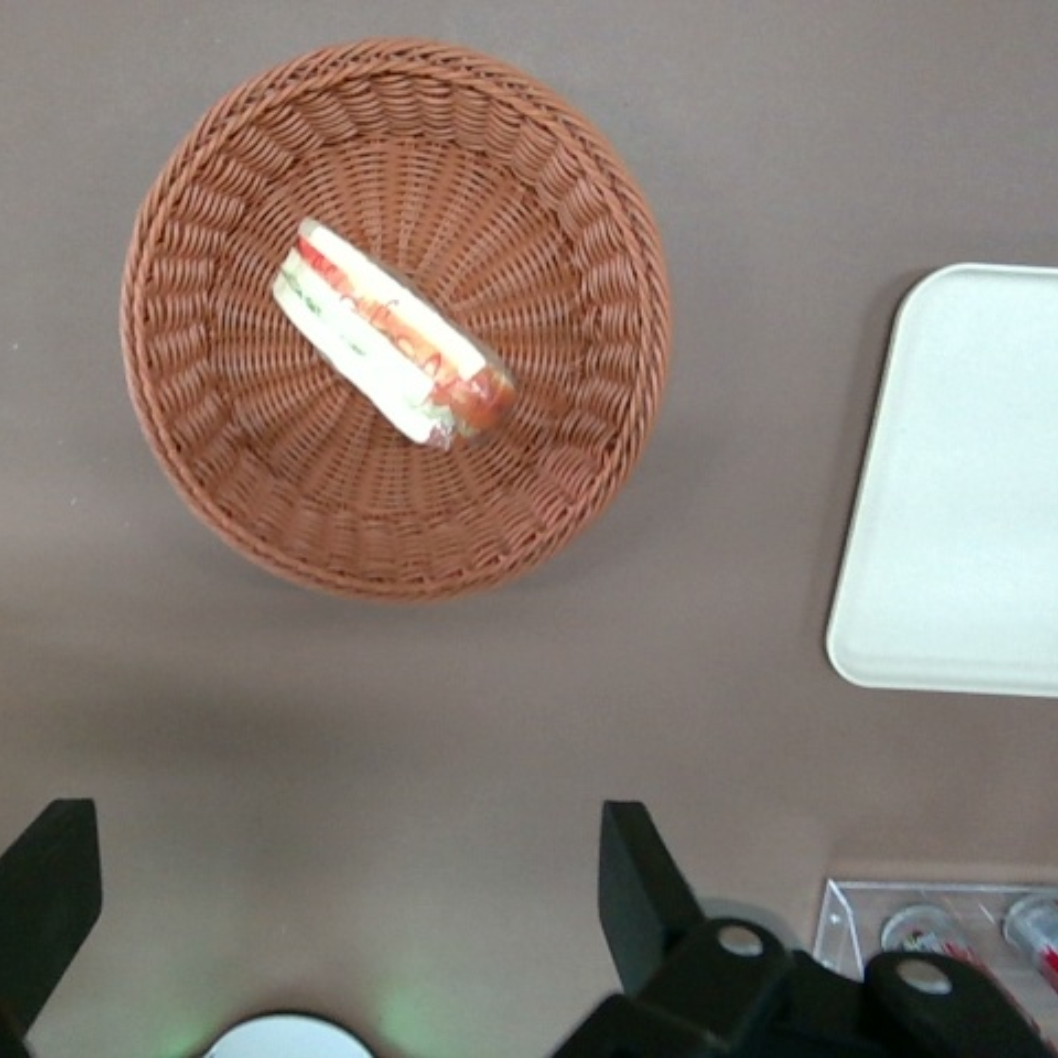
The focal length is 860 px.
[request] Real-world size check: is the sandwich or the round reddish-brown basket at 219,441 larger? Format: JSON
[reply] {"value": "round reddish-brown basket"}
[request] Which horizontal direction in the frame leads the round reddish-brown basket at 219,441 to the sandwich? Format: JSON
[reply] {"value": "right"}
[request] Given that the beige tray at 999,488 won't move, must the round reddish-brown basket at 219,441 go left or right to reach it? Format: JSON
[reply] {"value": "right"}
